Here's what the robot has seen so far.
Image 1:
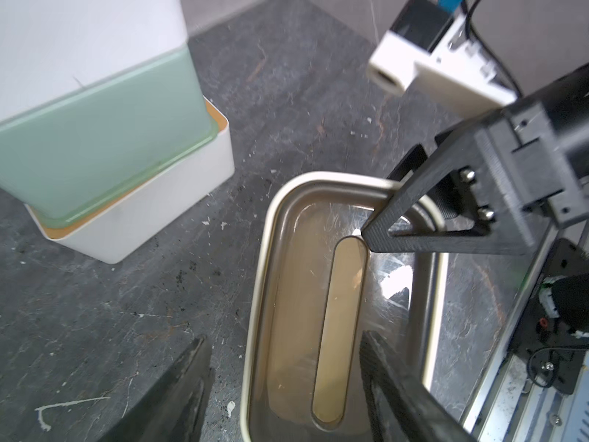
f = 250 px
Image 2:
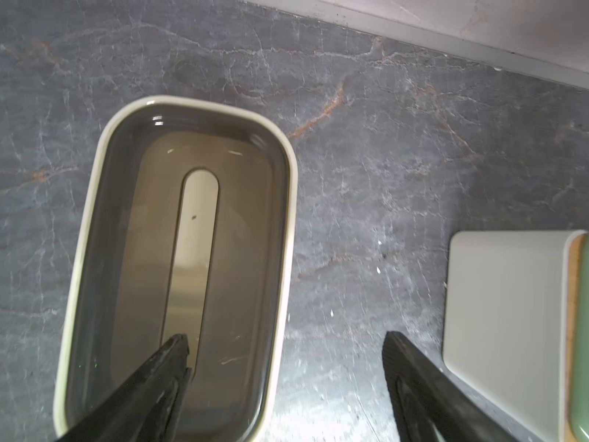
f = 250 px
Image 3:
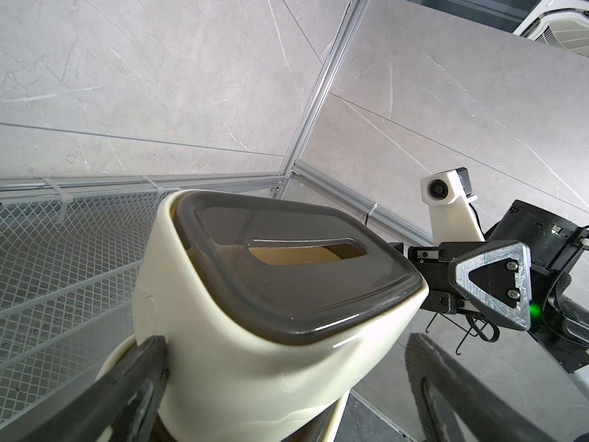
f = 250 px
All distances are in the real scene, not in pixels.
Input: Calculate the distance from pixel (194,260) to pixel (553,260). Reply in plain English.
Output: roughly 13.4 inches
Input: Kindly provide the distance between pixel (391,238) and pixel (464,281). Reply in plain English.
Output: approx 20.7 inches
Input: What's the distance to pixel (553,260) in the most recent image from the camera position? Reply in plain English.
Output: Around 10.1 inches.
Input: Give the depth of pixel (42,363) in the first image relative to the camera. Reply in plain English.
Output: The camera is 10.4 inches from pixel (42,363) in the first image.
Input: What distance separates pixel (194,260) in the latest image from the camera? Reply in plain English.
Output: About 4.1 inches.
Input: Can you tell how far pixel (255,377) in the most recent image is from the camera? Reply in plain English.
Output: Roughly 3.6 inches.
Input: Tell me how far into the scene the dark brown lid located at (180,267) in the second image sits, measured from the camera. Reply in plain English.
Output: I'd say 5.6 inches.
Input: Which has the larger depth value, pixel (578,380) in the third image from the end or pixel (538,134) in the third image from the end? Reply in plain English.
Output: The farther one is pixel (578,380) in the third image from the end.
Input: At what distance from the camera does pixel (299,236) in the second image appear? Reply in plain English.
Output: About 8.8 inches.
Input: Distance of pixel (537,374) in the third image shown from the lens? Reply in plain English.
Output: It's roughly 24.9 inches from the lens.
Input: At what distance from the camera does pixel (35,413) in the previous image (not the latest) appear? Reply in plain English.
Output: 7.3 inches.
